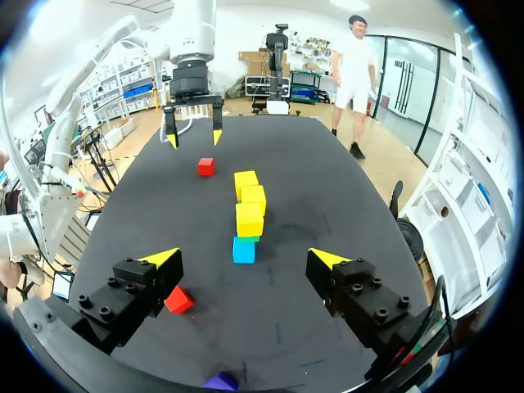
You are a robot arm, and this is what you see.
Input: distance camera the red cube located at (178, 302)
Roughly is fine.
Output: 17 centimeters
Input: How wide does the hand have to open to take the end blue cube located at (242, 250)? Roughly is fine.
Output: 3 centimeters
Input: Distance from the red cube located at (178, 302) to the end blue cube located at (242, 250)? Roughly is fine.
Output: 11 centimeters
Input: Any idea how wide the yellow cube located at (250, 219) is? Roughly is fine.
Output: 3 centimeters
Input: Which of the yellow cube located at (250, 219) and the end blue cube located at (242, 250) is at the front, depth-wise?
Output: the yellow cube
